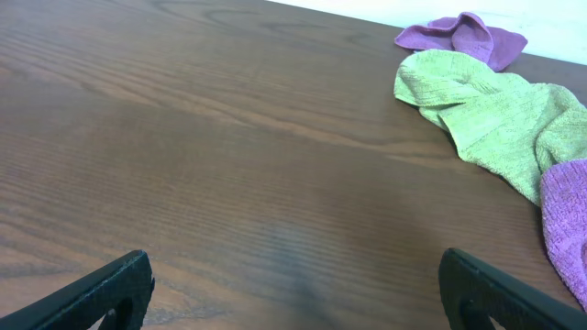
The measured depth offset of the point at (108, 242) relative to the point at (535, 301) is six inches.
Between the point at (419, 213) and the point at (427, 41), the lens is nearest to the point at (419, 213).
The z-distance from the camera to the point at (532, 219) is eleven inches.
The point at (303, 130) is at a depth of thirteen inches.
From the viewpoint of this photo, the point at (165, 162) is eleven inches away.
